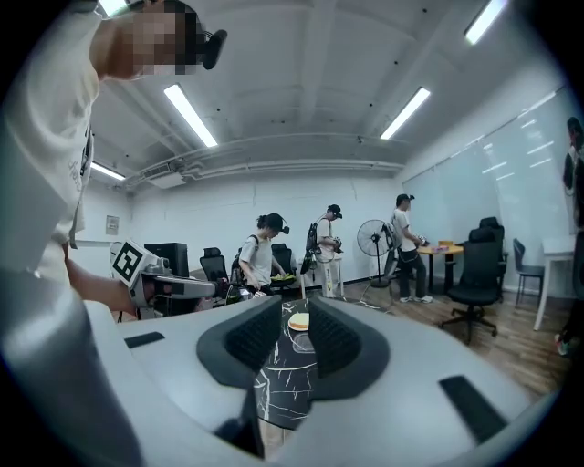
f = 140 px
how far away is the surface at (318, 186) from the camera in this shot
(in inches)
125.3 inches

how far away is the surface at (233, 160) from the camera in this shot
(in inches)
118.6 inches

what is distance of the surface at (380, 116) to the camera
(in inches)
80.2 inches

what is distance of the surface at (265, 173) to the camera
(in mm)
3195 millimetres

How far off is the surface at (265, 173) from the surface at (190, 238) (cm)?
245.1 centimetres

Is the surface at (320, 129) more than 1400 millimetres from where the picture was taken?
Yes

